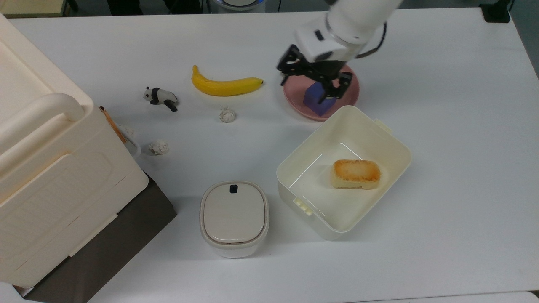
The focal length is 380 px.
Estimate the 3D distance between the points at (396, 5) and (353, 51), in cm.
10.4
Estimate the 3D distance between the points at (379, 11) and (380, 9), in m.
0.004
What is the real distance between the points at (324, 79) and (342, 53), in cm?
11.1
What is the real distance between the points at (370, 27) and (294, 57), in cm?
18.7
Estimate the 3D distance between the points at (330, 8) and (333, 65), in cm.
10.2
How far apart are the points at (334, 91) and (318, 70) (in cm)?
9.9
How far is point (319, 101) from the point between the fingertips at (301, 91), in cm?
4.5
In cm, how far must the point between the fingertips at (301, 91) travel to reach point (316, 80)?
6.6
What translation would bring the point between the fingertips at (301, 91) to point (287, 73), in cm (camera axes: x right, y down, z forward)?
-3.4, -2.9, -5.3
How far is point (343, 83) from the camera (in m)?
0.751
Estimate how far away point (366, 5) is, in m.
0.554
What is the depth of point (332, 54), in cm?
64.0
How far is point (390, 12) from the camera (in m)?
0.569
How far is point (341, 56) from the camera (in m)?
0.647
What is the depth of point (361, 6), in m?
0.559
